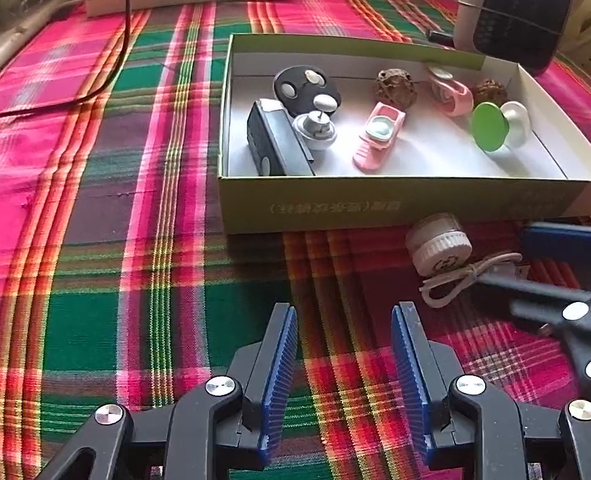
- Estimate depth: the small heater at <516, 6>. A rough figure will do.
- 0.26m
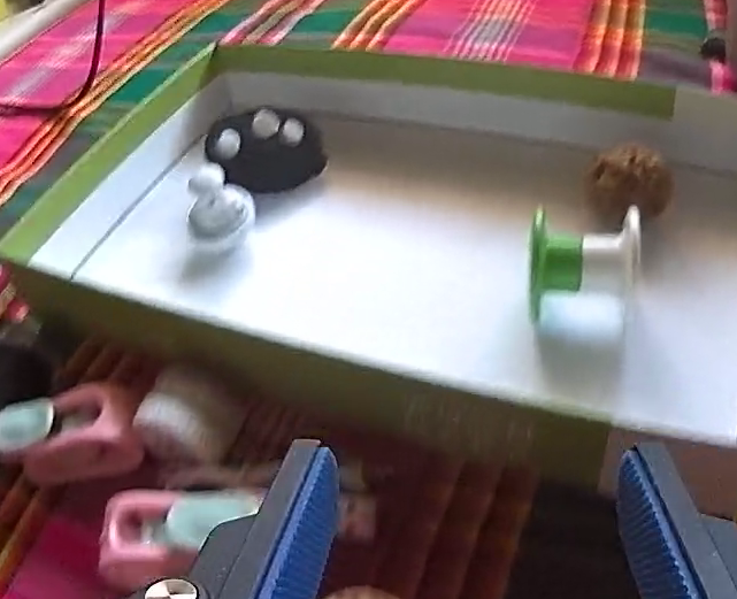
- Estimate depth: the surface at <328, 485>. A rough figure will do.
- 0.11m
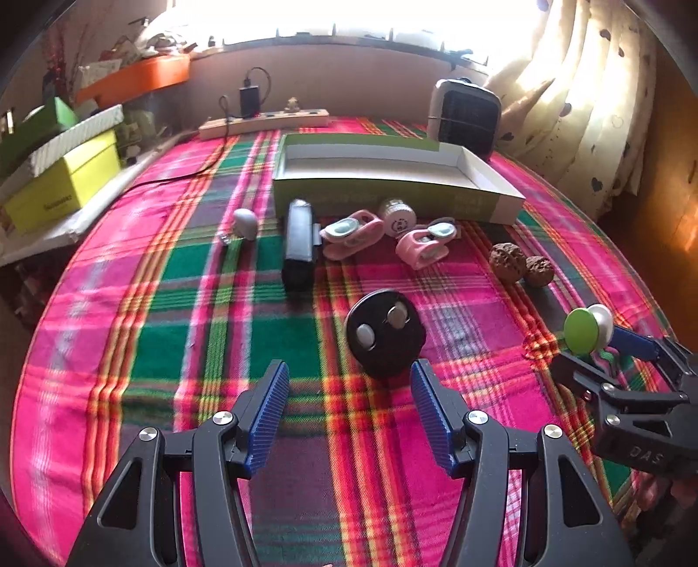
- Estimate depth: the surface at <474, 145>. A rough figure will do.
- 0.34m
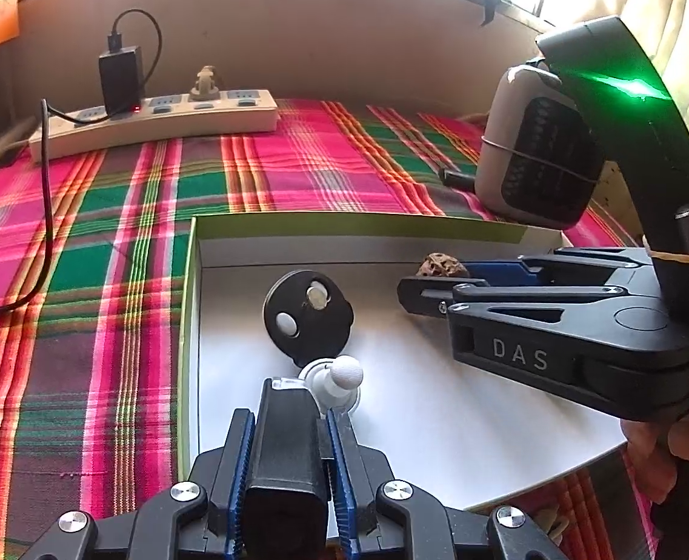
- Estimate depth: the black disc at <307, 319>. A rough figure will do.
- 0.15m
